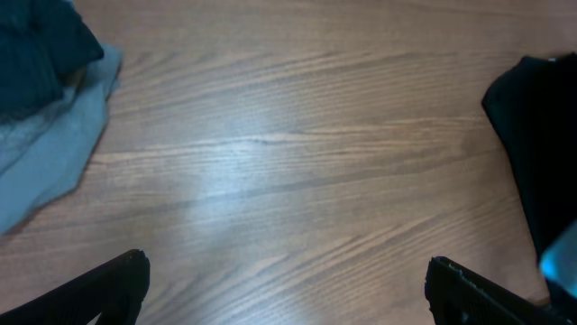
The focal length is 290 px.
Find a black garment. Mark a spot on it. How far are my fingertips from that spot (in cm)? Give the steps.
Where the fingertips would meet: at (286, 267), depth ≈ 9.5 cm
Black garment: at (529, 100), depth ≈ 56.7 cm
Ahead = object depth - fingertip depth = 56.7 - 9.5 = 47.2 cm
Right of the fingertips ≈ 47.1 cm
Down from the fingertips ≈ -15.6 cm
Total distance = √(ahead² + right² + down²) = √(47.2² + 47.1² + (-15.6)²) = 68.5 cm
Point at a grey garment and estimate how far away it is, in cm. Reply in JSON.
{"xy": [41, 174], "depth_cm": 26.9}
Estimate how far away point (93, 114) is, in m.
0.304
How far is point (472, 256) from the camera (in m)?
0.496
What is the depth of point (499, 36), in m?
0.599
